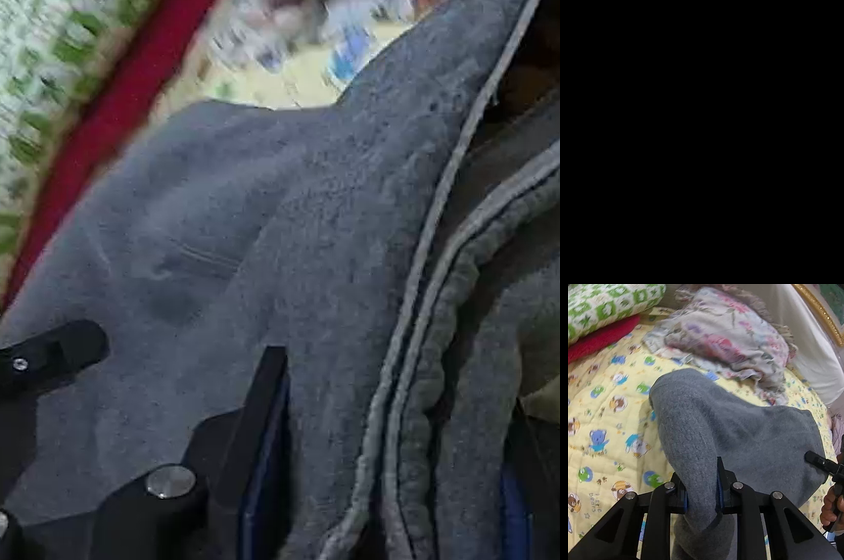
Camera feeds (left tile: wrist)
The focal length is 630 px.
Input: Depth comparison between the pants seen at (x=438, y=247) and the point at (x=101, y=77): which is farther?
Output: The point at (x=101, y=77).
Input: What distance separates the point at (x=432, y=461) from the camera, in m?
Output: 0.089 metres.
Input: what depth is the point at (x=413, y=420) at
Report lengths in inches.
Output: 3.4 inches.
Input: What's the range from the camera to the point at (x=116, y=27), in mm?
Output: 497 millimetres.
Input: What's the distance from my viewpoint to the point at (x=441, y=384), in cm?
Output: 8.8 centimetres.
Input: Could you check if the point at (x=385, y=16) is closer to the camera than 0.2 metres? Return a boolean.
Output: False
